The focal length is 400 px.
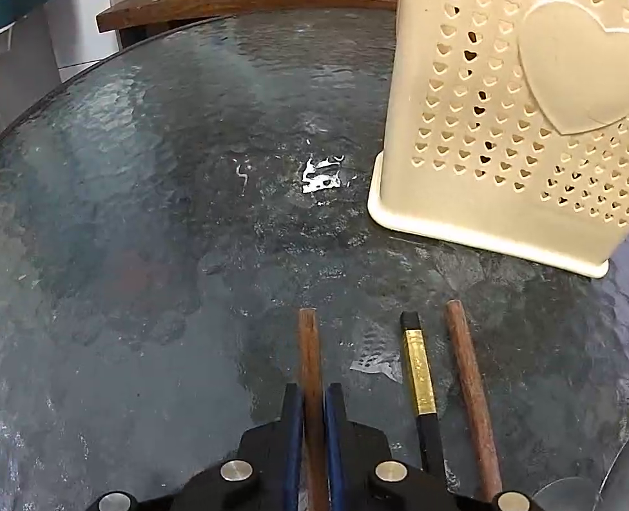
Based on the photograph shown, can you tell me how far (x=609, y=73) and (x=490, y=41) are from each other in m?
0.04

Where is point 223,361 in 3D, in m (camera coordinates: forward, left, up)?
(0.138, 0.033, -0.038)

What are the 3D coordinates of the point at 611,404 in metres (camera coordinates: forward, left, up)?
(0.126, -0.129, -0.060)

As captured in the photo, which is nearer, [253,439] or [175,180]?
[253,439]

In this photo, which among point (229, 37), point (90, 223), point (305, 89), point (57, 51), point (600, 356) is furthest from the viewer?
point (57, 51)

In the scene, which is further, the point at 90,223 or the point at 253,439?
the point at 90,223

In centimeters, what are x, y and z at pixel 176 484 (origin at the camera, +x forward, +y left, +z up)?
(10.8, 4.6, -7.4)

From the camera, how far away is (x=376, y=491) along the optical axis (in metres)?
0.07

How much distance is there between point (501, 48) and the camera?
4.21 inches

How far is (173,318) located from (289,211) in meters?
0.07

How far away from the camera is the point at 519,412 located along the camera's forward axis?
12.6cm

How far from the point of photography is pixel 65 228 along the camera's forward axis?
181mm

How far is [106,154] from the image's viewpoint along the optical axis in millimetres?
224

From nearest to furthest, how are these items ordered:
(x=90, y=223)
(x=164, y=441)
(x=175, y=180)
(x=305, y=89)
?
1. (x=164, y=441)
2. (x=90, y=223)
3. (x=175, y=180)
4. (x=305, y=89)

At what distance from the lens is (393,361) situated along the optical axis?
14.1cm

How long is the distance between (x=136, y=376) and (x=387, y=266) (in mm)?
112

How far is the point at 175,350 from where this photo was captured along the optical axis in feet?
0.46

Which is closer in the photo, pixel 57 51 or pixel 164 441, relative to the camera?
pixel 164 441

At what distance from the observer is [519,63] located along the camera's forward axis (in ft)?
0.36

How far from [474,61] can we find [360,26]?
35.3cm

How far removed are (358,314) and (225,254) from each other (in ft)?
0.21

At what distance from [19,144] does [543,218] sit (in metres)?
0.35

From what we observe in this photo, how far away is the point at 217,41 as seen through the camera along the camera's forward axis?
360 mm
